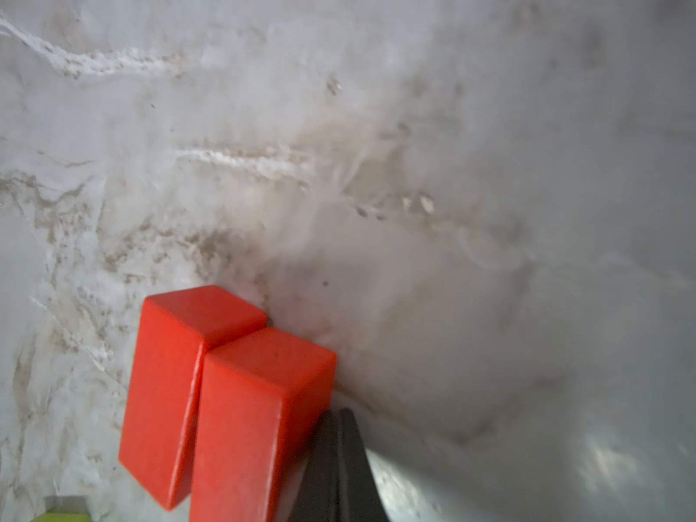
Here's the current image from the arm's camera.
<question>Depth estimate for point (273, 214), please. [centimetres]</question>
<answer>11</answer>
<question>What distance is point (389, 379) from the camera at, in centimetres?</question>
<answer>9</answer>
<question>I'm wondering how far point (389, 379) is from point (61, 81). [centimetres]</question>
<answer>22</answer>
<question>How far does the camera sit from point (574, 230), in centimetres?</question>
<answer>7</answer>
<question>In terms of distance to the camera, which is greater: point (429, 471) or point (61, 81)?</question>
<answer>point (61, 81)</answer>
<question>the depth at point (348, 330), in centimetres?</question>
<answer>10</answer>
